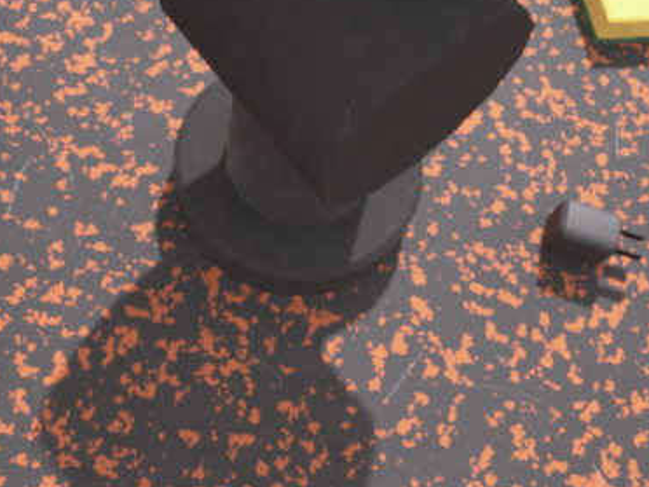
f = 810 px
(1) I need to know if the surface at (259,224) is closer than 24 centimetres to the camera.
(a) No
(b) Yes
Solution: a
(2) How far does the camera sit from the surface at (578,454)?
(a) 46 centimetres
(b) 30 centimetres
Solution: a
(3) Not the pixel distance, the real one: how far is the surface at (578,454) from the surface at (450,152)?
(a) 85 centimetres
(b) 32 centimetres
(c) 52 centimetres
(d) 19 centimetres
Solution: d
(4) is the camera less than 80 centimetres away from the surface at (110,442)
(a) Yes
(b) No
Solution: a
